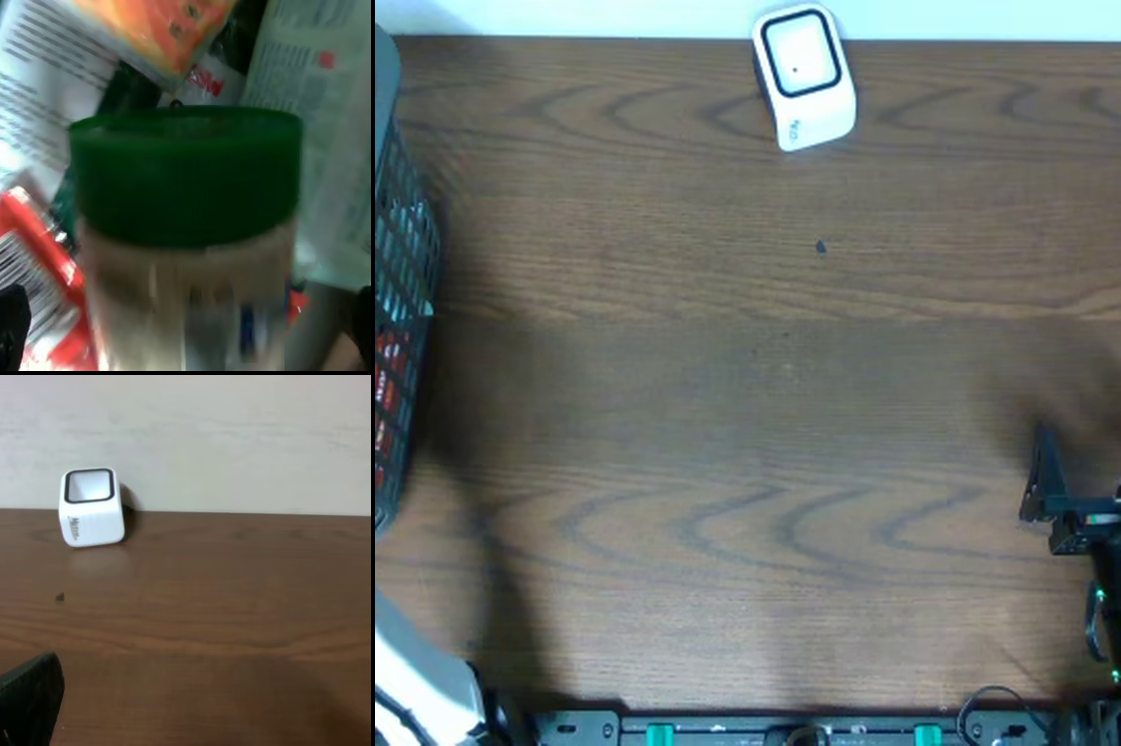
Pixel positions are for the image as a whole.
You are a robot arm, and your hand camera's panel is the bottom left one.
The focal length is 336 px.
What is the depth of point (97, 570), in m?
0.444
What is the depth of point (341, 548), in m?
0.491
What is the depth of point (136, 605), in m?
0.381
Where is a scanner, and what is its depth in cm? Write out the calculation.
Position in the image: (91, 506)
Edge pixels: (59, 510), (120, 503)
Size in pixels = sqrt((120 - 59)**2 + (510 - 503)**2) = 61 px
True size ~ 8.4 cm
Distance = focal length * true size / size in pixels = 336 * 8.4 / 61 = 46.3 cm
